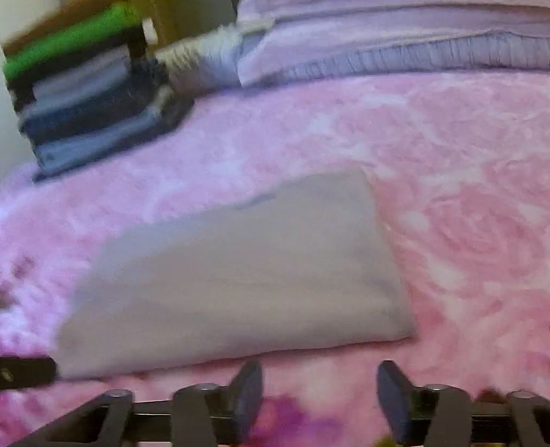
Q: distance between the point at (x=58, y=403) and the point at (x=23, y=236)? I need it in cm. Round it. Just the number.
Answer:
36
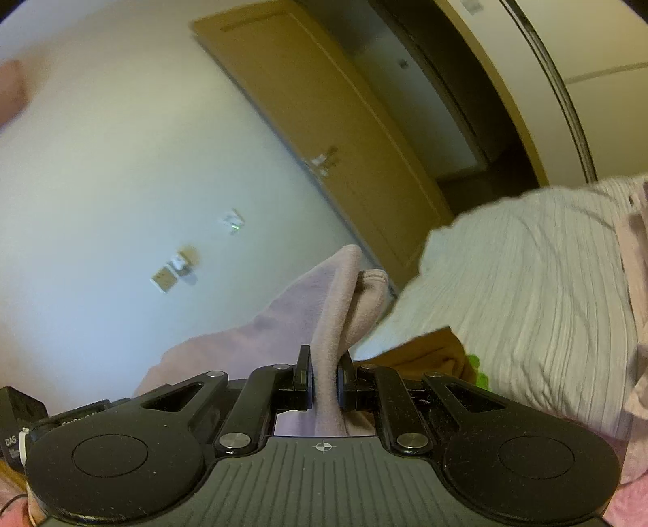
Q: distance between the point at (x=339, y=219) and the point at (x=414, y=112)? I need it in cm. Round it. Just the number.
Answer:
116
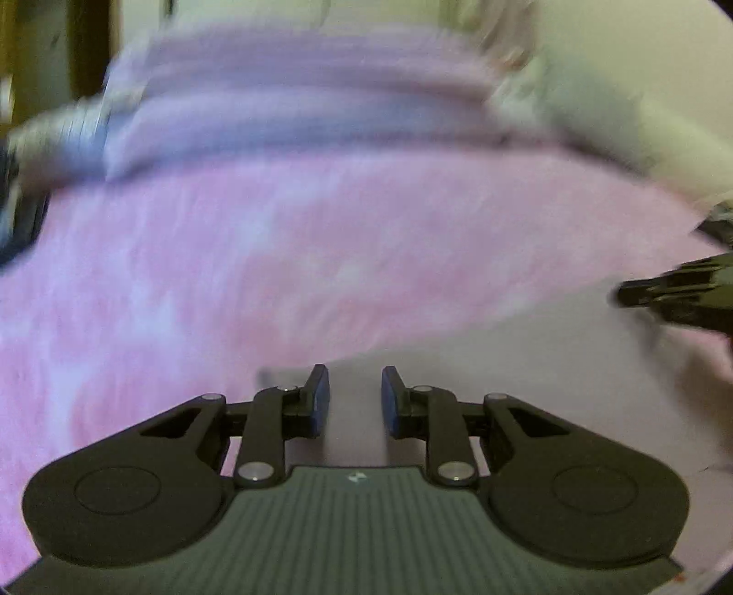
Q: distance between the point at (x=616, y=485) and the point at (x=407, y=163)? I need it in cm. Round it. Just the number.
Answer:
50
